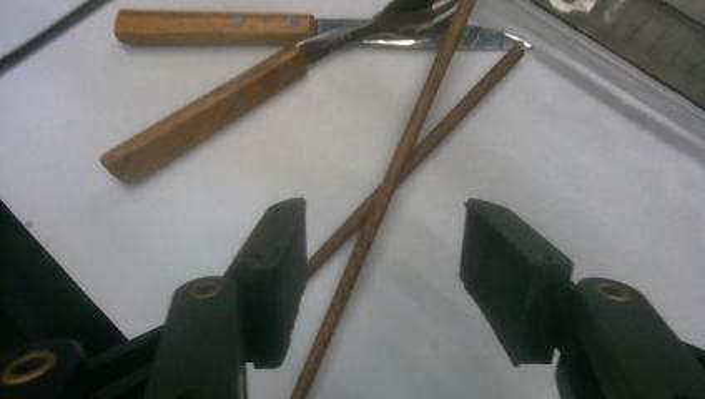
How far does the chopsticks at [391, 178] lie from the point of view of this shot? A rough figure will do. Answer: 157 mm
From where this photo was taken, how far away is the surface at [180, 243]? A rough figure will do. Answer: 155 mm
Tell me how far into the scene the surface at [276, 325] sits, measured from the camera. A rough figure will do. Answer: 70 mm
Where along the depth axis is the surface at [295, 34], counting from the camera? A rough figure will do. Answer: 172 mm
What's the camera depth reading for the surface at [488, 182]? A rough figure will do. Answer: 159 mm
